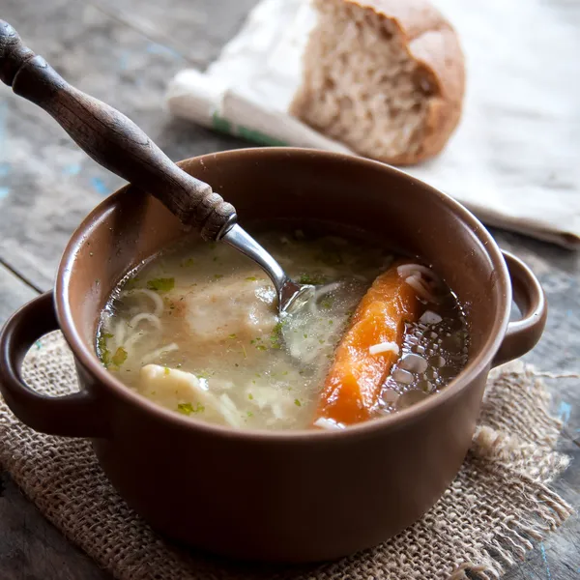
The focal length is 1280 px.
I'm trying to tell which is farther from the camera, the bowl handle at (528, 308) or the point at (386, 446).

the bowl handle at (528, 308)

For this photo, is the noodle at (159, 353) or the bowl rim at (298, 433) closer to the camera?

the bowl rim

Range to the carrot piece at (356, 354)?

approximately 38.1cm

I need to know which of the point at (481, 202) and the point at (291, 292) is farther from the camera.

the point at (481, 202)

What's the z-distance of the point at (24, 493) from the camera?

approximately 38.8cm

